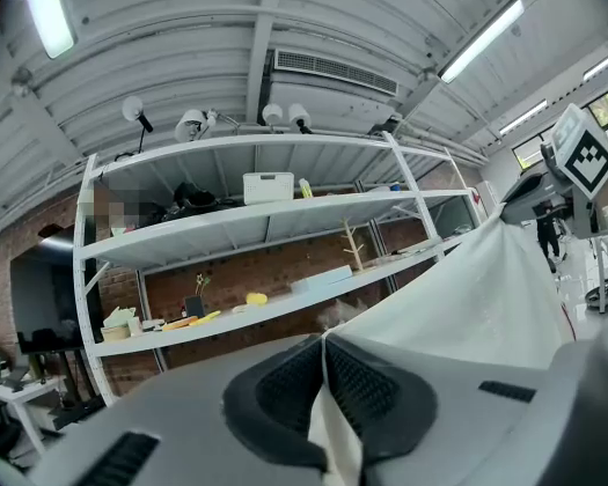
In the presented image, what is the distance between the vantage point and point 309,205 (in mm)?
793

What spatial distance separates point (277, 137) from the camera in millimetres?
855

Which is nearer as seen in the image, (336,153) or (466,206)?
(336,153)

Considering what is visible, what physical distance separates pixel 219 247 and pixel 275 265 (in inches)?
16.74

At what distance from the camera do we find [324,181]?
1.472 meters

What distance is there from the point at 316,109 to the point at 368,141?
2.408 ft

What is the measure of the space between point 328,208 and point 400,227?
4.101ft

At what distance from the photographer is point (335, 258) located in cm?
146.3

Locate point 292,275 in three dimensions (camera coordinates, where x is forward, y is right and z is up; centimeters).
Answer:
(132.9, -9.1, -25.4)

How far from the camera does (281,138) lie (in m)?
0.861

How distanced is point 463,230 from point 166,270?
255.5cm

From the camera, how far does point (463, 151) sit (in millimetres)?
2340

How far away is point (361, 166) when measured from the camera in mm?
1352

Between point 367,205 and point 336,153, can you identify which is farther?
point 336,153

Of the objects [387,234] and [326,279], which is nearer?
[326,279]

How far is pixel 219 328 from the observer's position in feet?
1.859

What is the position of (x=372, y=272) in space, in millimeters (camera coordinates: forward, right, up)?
(787, 326, -142)

